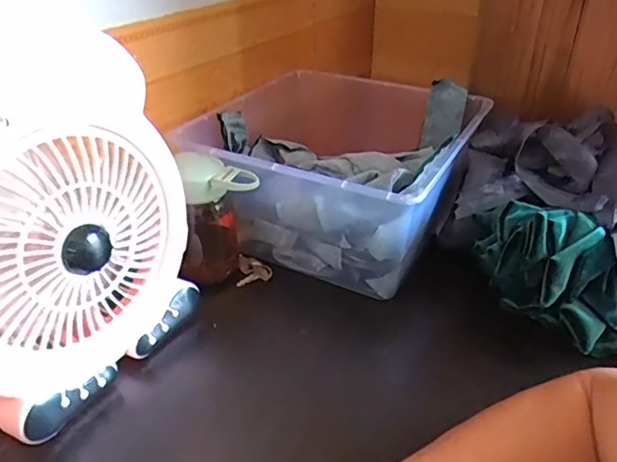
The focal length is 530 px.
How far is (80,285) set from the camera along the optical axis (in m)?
0.419

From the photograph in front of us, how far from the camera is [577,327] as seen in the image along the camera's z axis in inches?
18.90

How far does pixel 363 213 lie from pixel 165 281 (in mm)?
203

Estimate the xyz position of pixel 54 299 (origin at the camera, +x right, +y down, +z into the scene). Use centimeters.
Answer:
(-19.6, 5.3, 40.7)

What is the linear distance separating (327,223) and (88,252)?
0.760 ft

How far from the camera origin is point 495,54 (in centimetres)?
71.0

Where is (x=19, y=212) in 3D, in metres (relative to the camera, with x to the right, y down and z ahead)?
(-0.202, -0.013, 0.367)

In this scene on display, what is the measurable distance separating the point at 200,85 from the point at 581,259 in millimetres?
468

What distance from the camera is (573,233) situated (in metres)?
0.495

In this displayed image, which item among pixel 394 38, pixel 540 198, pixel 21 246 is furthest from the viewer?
pixel 394 38

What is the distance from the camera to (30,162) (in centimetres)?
37.0

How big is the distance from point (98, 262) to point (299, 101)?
1.598 ft

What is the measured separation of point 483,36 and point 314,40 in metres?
0.240

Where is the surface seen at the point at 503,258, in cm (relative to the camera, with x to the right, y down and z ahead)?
(19.1, 2.7, 51.5)

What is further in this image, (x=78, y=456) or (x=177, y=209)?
(x=177, y=209)

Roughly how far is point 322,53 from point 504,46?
0.891 ft

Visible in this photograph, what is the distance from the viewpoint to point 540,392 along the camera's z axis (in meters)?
0.362

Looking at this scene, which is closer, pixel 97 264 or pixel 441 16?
pixel 97 264

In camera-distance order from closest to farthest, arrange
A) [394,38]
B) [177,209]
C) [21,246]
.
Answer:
[21,246] < [177,209] < [394,38]

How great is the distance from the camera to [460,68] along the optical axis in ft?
2.854

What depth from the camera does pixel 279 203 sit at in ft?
1.814

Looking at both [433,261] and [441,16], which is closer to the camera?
[433,261]

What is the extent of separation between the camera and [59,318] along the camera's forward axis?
1.364 ft
